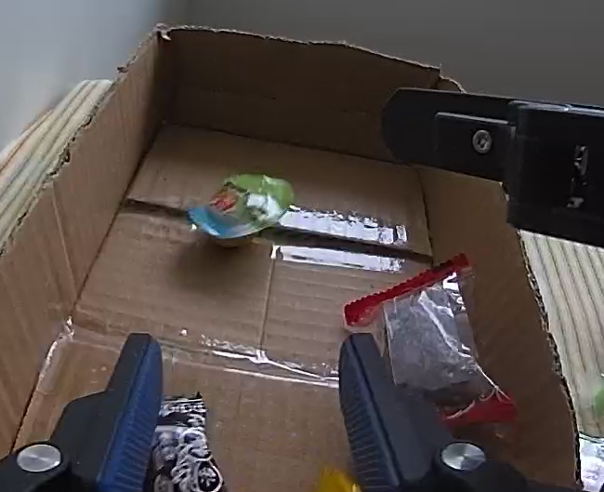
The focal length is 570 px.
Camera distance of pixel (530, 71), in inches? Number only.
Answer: 29.9
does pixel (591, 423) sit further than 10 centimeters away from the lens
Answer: yes
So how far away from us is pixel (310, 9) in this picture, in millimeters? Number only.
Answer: 716
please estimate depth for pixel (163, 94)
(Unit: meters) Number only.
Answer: 0.305
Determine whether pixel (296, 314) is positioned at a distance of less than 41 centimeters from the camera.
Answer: yes
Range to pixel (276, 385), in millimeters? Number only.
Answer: 208
